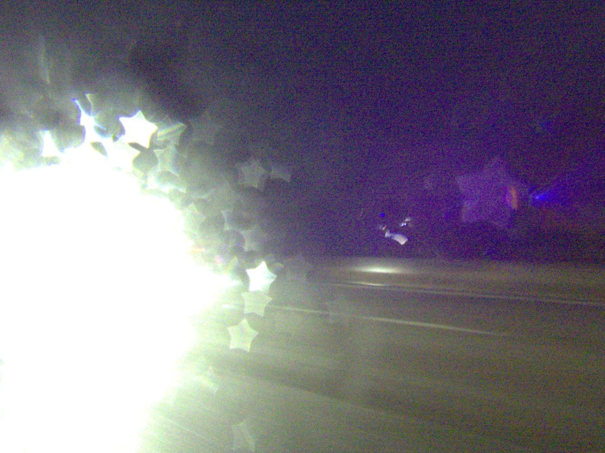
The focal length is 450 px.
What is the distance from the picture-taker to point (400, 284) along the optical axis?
1255 cm

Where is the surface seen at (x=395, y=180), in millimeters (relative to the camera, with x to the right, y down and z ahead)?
(8764, -4276, 43329)

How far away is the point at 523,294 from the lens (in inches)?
420

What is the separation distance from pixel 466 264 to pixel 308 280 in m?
4.78

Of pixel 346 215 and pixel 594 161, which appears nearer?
pixel 594 161

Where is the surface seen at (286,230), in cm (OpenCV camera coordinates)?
(-194, 49, 5253)

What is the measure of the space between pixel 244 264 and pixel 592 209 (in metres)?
27.9

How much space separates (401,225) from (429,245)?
31.4 metres

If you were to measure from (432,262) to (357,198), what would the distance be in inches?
1358

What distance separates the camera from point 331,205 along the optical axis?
46.0m

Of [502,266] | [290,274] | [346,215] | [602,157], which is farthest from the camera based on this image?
[346,215]

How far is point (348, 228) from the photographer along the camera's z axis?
151 ft

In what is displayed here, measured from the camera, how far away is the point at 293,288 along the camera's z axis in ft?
40.0

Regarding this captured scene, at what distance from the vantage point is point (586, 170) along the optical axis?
32269 mm

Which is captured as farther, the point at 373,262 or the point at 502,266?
the point at 373,262

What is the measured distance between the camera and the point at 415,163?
42.5 m

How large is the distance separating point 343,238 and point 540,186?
1865cm

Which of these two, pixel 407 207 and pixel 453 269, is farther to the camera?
pixel 407 207

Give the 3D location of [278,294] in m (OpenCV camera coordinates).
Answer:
(-0.59, 1.62, 10.85)

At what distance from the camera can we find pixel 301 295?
10580 mm

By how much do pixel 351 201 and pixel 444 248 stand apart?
35.1 meters

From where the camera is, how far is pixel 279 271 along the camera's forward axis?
1533cm

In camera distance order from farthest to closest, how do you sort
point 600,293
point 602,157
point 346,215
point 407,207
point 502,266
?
point 346,215
point 407,207
point 602,157
point 502,266
point 600,293
